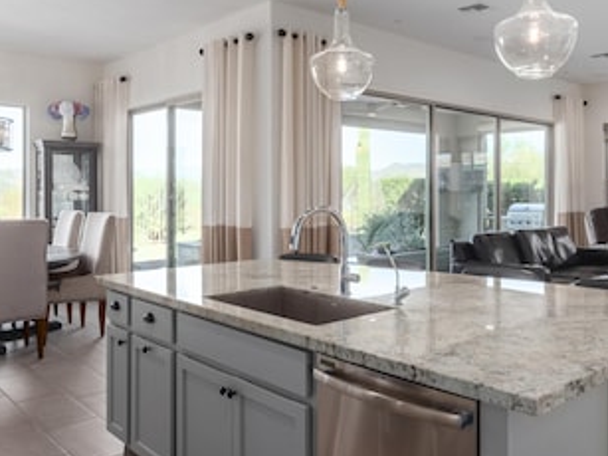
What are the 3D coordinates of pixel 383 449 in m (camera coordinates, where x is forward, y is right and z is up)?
(1.60, 0.21, -0.57)

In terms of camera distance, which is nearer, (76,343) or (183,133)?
(76,343)

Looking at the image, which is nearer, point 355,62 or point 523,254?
point 355,62

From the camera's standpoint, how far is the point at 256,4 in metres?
5.05

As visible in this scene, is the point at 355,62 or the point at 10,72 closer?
the point at 355,62

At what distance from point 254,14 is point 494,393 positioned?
447 centimetres

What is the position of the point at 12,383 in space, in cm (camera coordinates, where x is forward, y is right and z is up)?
(419, -189, -100)

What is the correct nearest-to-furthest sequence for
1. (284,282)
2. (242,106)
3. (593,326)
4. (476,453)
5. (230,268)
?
(476,453)
(593,326)
(284,282)
(230,268)
(242,106)

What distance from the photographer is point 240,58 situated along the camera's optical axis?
509 cm

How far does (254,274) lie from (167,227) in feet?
12.9

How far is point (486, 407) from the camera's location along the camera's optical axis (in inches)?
55.0

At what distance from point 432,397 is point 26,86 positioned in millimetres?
6772

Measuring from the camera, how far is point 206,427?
91.9 inches

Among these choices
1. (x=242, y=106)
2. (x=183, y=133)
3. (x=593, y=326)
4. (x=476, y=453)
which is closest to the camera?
(x=476, y=453)

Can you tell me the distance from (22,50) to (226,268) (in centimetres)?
485

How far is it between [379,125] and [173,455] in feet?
14.2

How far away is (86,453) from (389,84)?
4.21 m

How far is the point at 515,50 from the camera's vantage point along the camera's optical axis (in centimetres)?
235

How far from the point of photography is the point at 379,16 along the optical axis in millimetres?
5310

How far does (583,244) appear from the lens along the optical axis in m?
8.35

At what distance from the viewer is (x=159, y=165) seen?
6.83 meters

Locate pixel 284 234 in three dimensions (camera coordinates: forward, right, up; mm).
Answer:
(5062, -149, -46)

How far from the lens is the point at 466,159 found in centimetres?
707
